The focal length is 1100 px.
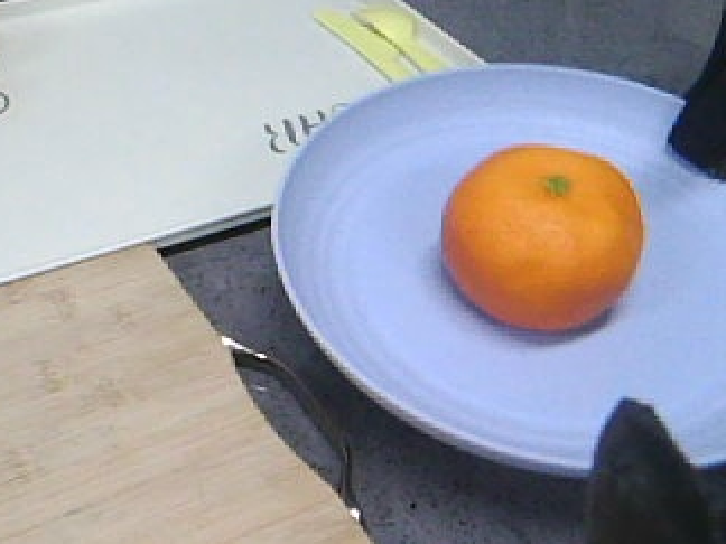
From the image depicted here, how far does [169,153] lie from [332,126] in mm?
108

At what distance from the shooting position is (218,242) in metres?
0.519

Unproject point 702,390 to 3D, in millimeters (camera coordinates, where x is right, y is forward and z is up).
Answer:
(133, 448, -47)

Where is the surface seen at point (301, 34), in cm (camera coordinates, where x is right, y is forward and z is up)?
(-3.9, 68.5, 14.8)

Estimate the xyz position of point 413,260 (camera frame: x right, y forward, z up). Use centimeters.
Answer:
(2.3, 50.4, 0.5)

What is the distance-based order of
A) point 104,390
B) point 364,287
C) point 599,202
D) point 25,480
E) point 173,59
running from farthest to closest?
1. point 173,59
2. point 364,287
3. point 599,202
4. point 104,390
5. point 25,480

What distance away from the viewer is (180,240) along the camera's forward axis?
19.96 inches

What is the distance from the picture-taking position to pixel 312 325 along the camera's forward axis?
0.412 m

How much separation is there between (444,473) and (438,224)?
14.6 centimetres

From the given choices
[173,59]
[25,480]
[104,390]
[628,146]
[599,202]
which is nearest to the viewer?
[25,480]

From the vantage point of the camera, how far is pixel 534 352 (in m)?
0.463

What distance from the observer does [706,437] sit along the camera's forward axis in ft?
1.358

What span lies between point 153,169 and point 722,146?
270 millimetres

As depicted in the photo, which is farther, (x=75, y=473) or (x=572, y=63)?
(x=572, y=63)

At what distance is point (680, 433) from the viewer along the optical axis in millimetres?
424

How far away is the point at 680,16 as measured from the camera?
734mm

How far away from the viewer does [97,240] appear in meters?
0.511

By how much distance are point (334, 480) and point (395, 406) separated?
0.135 feet

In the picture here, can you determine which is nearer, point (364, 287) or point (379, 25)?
point (364, 287)

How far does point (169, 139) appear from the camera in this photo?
22.99 inches

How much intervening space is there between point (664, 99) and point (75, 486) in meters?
0.328

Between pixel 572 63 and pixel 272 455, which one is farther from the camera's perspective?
pixel 572 63

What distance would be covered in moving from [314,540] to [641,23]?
471mm
